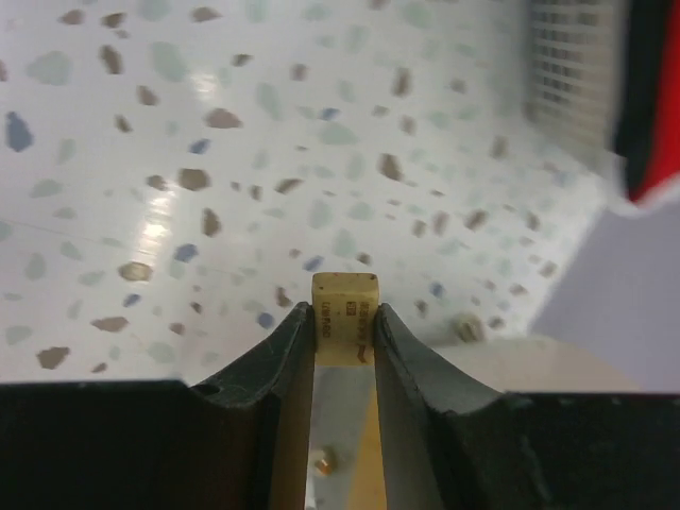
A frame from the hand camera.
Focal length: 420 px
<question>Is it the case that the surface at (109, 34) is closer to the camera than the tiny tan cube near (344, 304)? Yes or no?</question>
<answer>No.</answer>
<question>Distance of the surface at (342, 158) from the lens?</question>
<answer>12.2 inches.</answer>
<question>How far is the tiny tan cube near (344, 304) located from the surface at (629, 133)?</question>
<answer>7.8 inches.</answer>
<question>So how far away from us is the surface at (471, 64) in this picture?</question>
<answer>12.8 inches.</answer>
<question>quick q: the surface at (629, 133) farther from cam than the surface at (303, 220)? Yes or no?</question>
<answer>No.</answer>
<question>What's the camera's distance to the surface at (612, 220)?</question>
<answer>16.9 inches.</answer>
